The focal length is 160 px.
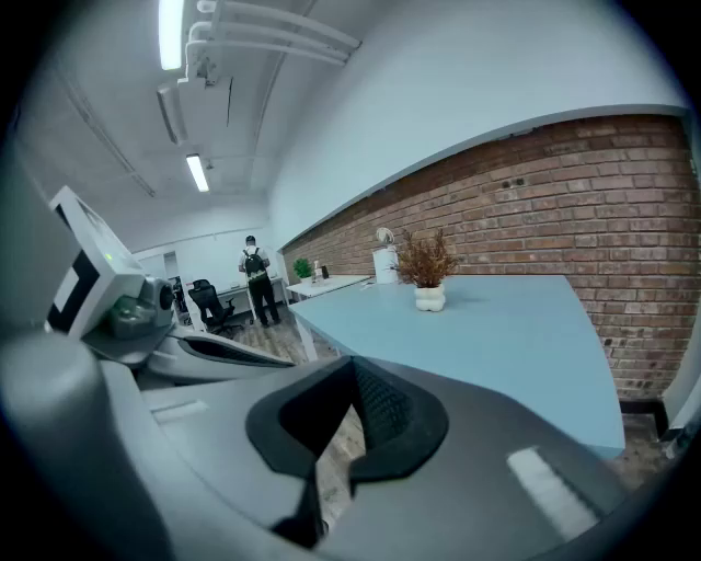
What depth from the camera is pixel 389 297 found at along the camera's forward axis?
0.729 meters

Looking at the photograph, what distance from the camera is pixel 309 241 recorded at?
2.441 meters

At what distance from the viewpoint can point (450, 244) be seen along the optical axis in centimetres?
85.3

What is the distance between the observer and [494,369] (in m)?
0.203

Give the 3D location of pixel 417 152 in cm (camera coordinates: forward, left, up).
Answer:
(73.1, -35.2, 67.0)

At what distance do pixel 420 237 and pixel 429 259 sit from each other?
0.633 metres

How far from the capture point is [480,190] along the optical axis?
644 mm

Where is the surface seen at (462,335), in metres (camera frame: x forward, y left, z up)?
(0.325, -0.252, -0.134)

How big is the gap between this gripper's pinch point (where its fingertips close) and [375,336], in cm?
33.8

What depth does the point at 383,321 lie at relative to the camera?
1.652ft

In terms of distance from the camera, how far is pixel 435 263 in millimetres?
443

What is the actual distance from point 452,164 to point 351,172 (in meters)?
0.764

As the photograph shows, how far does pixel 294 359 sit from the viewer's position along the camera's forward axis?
1.698 m

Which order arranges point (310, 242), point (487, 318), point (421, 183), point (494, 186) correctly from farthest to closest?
1. point (310, 242)
2. point (421, 183)
3. point (494, 186)
4. point (487, 318)

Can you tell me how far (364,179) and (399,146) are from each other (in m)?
0.353

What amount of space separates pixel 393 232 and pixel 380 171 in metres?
0.436

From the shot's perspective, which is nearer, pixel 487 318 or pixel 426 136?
pixel 487 318

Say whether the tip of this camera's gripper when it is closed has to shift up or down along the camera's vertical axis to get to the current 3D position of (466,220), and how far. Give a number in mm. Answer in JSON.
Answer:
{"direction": "up", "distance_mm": 352}

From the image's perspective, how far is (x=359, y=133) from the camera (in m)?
0.997

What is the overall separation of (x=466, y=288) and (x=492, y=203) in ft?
1.489

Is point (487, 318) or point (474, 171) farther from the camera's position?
point (474, 171)

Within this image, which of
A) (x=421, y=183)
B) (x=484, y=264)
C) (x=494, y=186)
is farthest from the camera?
(x=421, y=183)

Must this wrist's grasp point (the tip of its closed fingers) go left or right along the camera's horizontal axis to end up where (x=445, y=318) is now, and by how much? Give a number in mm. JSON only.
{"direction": "right", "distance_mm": 270}

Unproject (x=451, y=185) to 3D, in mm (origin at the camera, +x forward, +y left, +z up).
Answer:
(755, -543, 500)

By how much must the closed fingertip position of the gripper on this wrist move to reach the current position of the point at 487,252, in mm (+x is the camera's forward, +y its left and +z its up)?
(588, -693, 178)

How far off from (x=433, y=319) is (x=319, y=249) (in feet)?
6.501

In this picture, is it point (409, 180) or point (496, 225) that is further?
point (409, 180)
